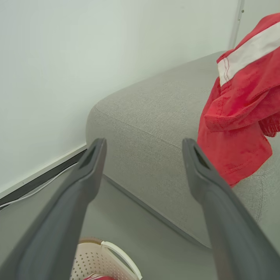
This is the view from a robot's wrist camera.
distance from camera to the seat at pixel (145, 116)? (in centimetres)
46.1 centimeters
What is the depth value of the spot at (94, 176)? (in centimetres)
9.0 centimeters
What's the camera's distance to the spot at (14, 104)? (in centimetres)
50.5 centimeters
